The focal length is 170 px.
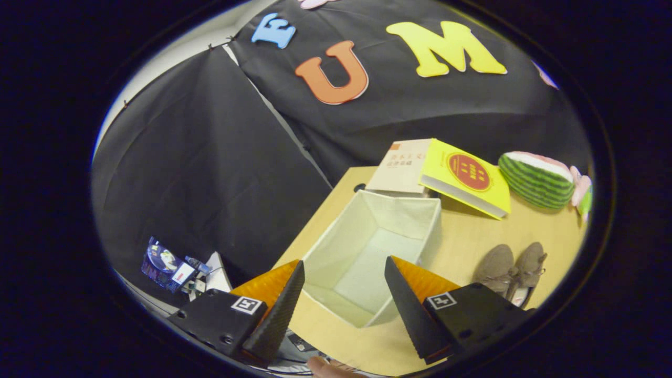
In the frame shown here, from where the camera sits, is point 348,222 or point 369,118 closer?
point 348,222

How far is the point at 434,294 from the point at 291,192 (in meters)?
0.972

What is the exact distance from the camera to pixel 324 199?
110.4cm

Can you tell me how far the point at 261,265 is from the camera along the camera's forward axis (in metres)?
0.869

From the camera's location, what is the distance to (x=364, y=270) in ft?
1.262

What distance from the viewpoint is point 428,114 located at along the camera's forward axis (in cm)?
50.1

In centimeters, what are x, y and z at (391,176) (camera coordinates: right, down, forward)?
(14.2, -4.5, 45.4)

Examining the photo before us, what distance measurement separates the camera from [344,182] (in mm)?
796

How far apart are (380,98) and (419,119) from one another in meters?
0.174

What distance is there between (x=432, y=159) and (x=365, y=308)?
43.6cm

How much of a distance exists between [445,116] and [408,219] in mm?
464

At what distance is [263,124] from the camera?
0.814 metres

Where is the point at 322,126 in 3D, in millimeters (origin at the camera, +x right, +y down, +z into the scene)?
(-95, -373, 793)

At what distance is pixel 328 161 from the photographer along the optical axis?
96.8 cm

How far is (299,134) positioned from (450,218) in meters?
0.890

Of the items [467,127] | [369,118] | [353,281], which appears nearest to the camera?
[353,281]

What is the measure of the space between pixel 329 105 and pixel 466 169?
0.639 metres

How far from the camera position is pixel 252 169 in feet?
2.706

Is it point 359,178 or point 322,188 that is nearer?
point 359,178

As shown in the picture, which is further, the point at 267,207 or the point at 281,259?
the point at 267,207

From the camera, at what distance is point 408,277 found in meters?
0.095

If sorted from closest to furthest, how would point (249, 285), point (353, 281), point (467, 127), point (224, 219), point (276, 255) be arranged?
1. point (249, 285)
2. point (353, 281)
3. point (467, 127)
4. point (224, 219)
5. point (276, 255)

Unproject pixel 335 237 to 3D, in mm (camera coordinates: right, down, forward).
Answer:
(-12, 114, 348)
